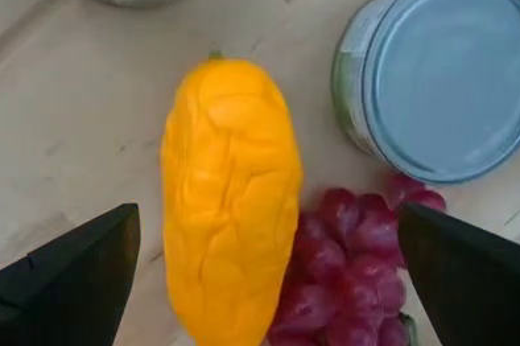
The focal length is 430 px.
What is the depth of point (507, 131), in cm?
17.6
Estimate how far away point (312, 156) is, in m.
0.196
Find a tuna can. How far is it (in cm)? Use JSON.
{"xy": [449, 74], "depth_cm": 16.8}
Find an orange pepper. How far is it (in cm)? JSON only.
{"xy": [230, 219], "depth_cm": 14.1}
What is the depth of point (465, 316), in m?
0.082
